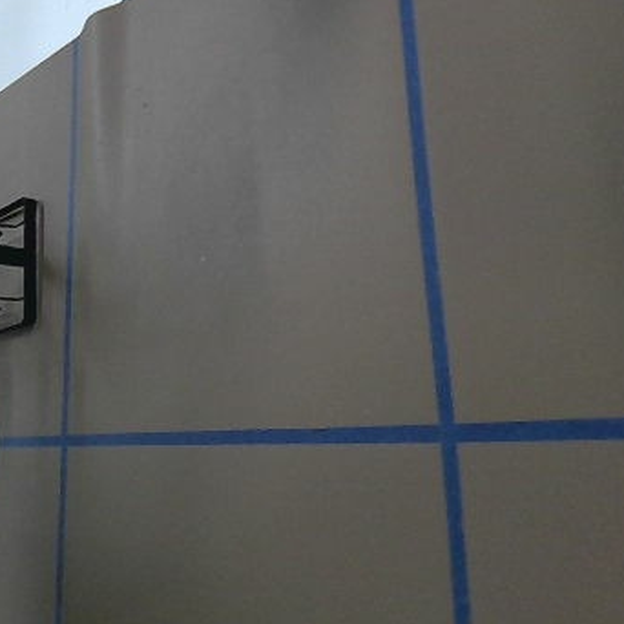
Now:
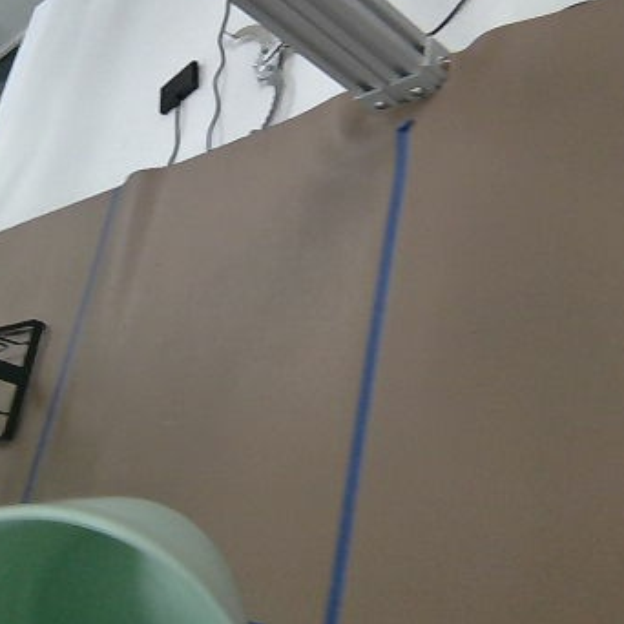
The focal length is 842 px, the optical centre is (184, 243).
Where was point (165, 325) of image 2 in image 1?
[169, 163]
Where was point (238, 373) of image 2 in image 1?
[263, 187]
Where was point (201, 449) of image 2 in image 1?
[242, 274]
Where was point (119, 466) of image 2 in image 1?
[156, 316]
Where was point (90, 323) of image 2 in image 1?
[85, 185]
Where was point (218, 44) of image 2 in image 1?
out of view
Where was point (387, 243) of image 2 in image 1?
[401, 5]
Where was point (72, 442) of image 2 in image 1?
[98, 307]
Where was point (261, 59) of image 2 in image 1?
out of view
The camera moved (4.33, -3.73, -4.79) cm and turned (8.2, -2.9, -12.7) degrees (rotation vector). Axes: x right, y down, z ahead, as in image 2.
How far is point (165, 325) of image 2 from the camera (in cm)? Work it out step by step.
Match in image 1: (169, 163)
Lens distortion: small
Corrected for the turn = (169, 163) rotated by (-8.2, 2.9, 12.7) degrees = (216, 286)
Parallax in x = 216 - 165 = 51 px
Pixels from centre = 216 - 184 = 32 px
Depth = (focal length * move right - pixels from centre * move ahead) / parallax = (842 * 4.33 - 32 * (-4.79)) / 51 = (3645.86 - (-153.28)) / 51 = 3799.14 / 51 = 74.5 cm
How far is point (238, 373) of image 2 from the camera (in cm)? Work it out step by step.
Match in image 1: (263, 187)
Lens distortion: small
Corrected for the turn = (263, 187) rotated by (-8.2, 2.9, 12.7) degrees = (303, 330)
Parallax in x = 303 - 238 = 65 px
Pixels from centre = 303 - 184 = 119 px
Depth = (focal length * move right - pixels from centre * move ahead) / parallax = (842 * 4.33 - 119 * (-4.79)) / 65 = (3645.86 - (-570.01)) / 65 = 4215.87 / 65 = 64.9 cm
